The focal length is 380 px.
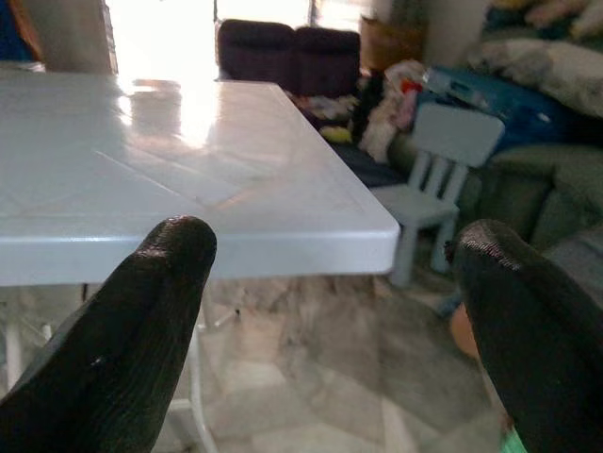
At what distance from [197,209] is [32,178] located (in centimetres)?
16.0

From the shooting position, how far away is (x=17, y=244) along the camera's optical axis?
262 mm

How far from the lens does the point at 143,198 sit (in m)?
0.33

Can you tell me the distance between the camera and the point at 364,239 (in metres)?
0.32

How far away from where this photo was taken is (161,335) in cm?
6.9

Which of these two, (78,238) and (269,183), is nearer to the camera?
(78,238)

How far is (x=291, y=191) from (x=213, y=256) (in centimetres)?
28.5

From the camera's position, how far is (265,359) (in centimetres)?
112.3

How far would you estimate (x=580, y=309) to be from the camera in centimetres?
6.5

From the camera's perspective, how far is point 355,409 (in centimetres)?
100.6

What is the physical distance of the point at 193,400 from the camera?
2.656ft

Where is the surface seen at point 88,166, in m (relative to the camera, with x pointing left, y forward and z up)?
(0.217, 0.388, 0.056)

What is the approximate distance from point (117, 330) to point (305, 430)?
101.1 centimetres

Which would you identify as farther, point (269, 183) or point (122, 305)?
point (269, 183)

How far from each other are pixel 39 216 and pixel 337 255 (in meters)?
0.23

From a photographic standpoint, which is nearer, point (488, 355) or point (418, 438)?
point (488, 355)

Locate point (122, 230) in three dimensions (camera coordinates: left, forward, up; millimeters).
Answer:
(131, 280, -6)
